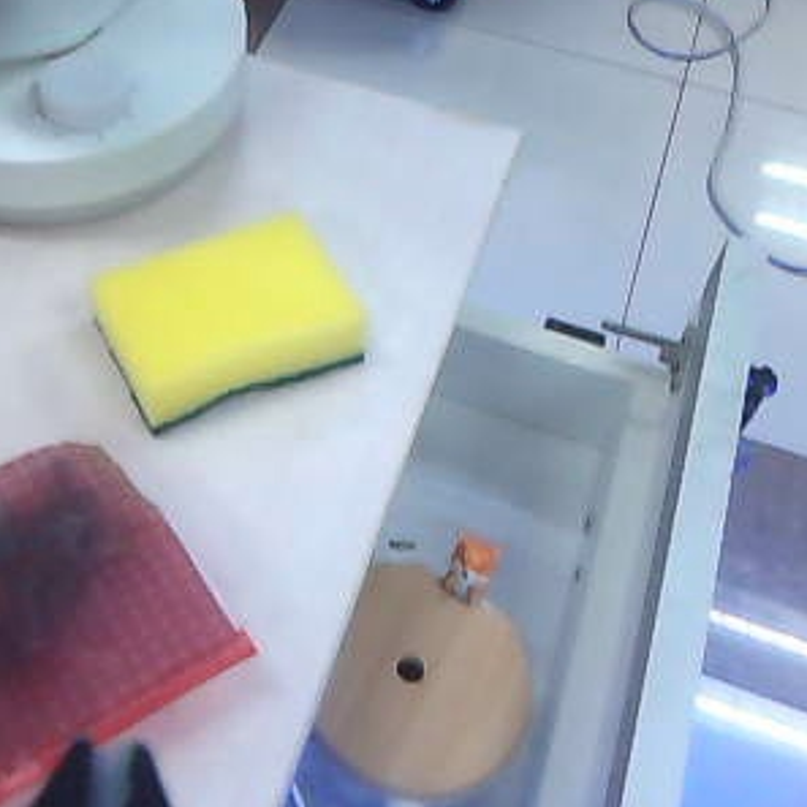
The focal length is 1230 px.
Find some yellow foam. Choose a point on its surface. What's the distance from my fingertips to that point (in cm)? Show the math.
Where the fingertips would meet: at (109, 764), depth ≈ 9.5 cm
Yellow foam: at (216, 319), depth ≈ 51.5 cm
Ahead = object depth − fingertip depth = 51.5 − 9.5 = 42.0 cm
Right of the fingertips ≈ 0.3 cm
Down from the fingertips ≈ -1.7 cm
Total distance = √(ahead² + right² + down²) = √(42.0² + 0.3² + (-1.7)²) = 42.0 cm
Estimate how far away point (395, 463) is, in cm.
50.7
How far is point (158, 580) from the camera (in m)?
0.442
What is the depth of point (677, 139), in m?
1.776
